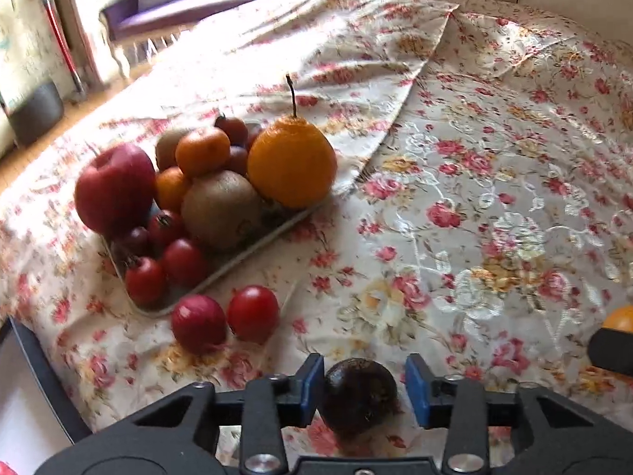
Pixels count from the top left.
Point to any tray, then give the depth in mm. (x=233, y=262), 227 millimetres
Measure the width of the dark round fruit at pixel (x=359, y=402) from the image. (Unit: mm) 41
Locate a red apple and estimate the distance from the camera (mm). (x=115, y=194), 197 millimetres
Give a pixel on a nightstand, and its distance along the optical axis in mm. no nightstand visible
